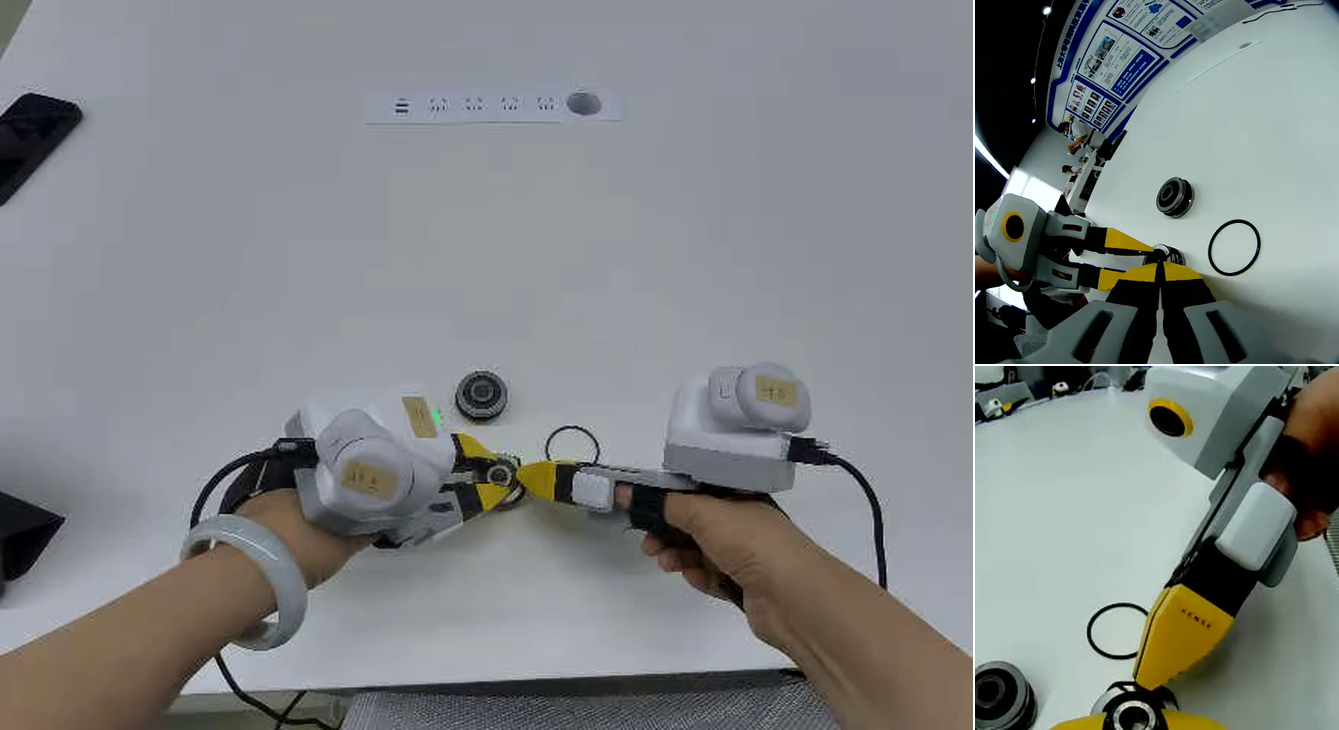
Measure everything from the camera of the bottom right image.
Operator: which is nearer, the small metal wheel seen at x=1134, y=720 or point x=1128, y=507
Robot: small metal wheel seen at x=1134, y=720
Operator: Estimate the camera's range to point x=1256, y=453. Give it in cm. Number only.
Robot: 11.7
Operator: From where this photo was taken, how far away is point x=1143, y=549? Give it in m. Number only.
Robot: 0.246
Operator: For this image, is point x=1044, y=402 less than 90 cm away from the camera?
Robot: no
